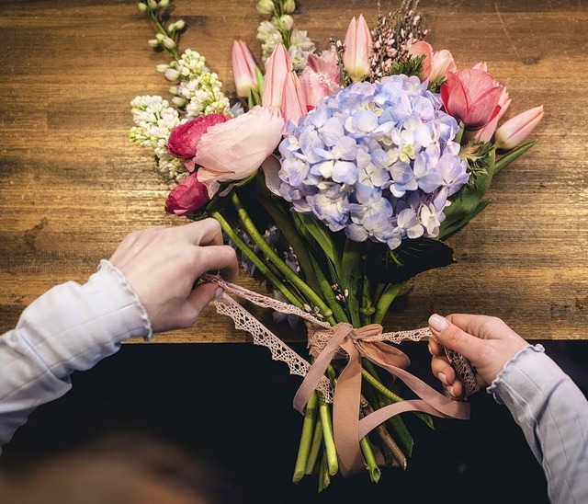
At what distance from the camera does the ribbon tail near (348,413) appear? That's 77.0 cm.
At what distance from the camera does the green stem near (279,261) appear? That's 77.6 cm.
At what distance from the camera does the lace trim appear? That's 78.5 cm.
